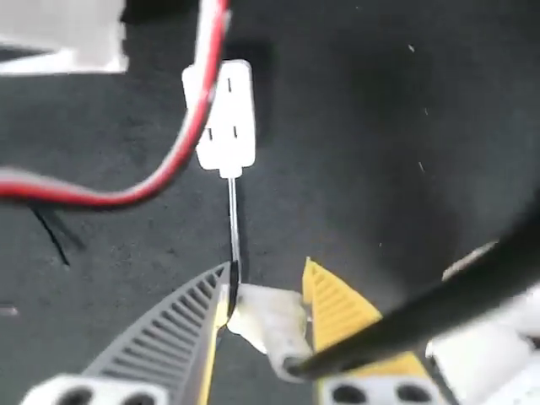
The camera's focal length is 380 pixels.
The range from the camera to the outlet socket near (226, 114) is 18 cm.
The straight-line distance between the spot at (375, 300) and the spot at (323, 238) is 6 cm.
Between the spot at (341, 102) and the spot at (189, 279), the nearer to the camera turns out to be the spot at (341, 102).
